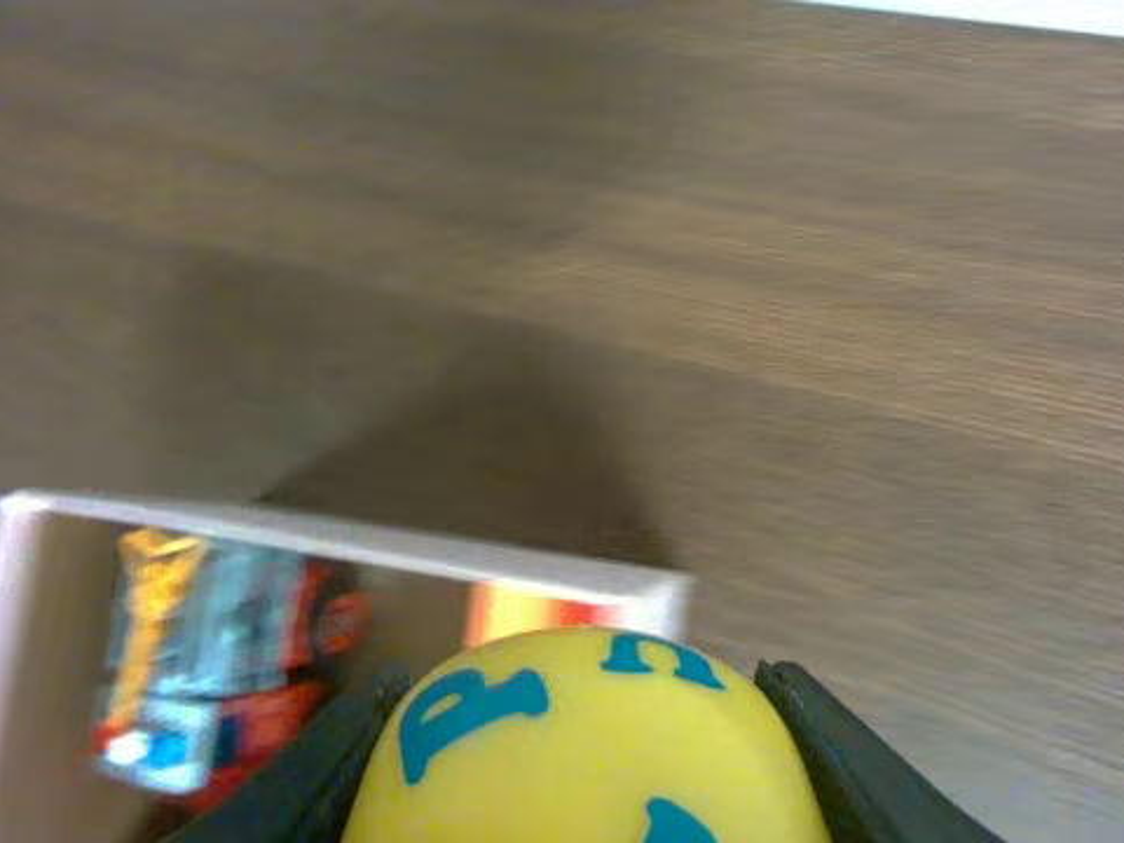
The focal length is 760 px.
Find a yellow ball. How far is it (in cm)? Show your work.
Location: (579, 736)
Opposite edges: (382, 735), (787, 735)
Size in pixels = 787 - 382 = 405 px
True size: about 4.0 cm
Distance = focal length * true size / size in pixels = 760 * 4.0 / 405 = 7.5 cm
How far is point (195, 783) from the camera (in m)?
0.226
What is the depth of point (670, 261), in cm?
28.8
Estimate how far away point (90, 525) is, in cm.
23.7
